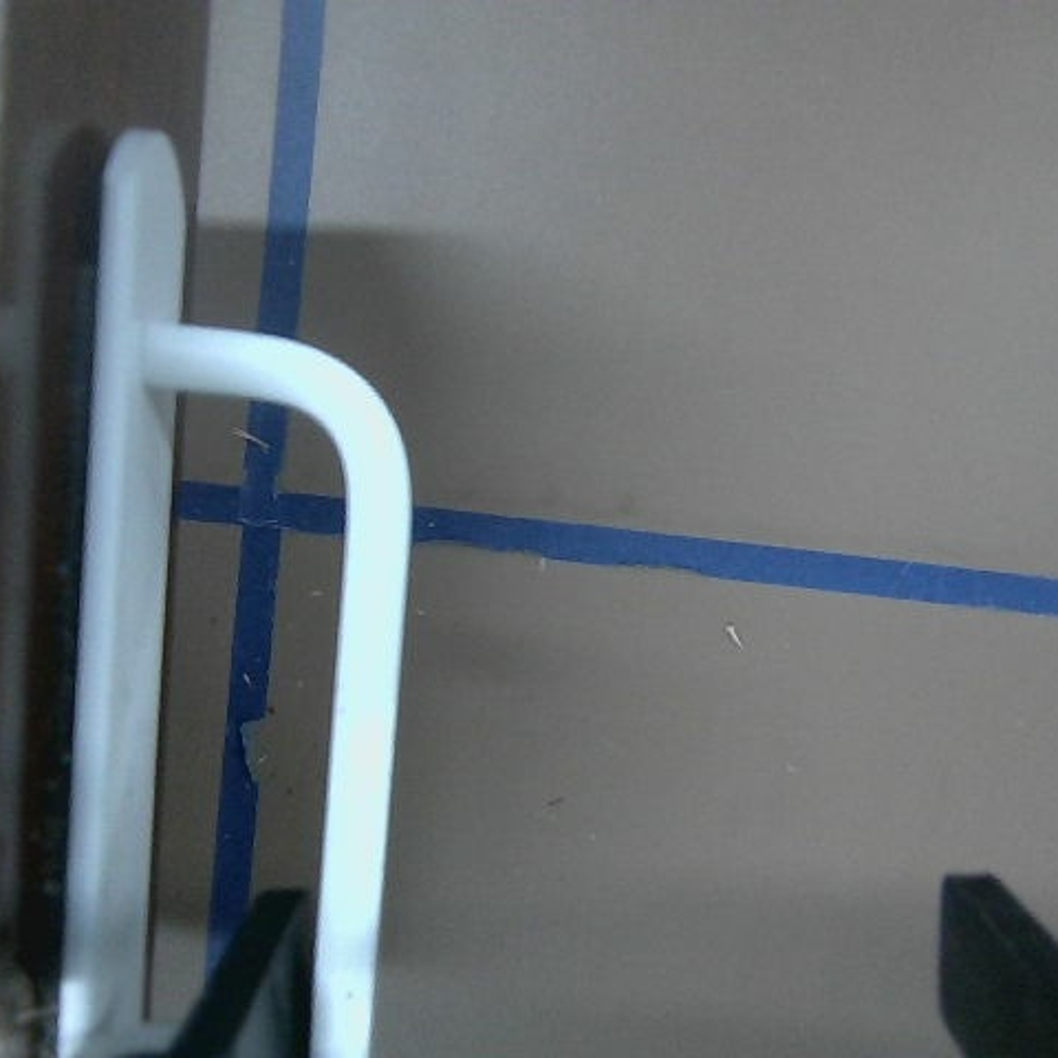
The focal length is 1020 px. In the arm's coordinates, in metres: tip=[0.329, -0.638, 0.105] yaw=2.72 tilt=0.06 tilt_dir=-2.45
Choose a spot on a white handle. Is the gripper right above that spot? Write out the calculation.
White handle: pixel (369, 664)
Going straight down, the gripper lands at: (584, 737)
Offset right in the picture ≈ -0.038 m
Offset up in the picture ≈ 0.039 m
Picture right, in the arm's axes = (cos(yaw), sin(yaw)) = (cos(2.72), sin(2.72)) = (-0.912, 0.409)
Picture up, in the arm's axes = (-sin(yaw), cos(yaw)) = (-0.409, -0.912)
Move = offset right * picture right + offset up * picture up = -0.038 * (-0.912, 0.409) + 0.039 * (-0.409, -0.912) = (0.019, -0.051) m
New position = tip + move = (0.329, -0.638) + (0.019, -0.051) = (0.348, -0.689) m
Length of the move = sqrt(0.019^2 + (-0.051)^2) = 0.054 m
Lined up (within 0.02 m)? 0.054 >= 0.02, so no
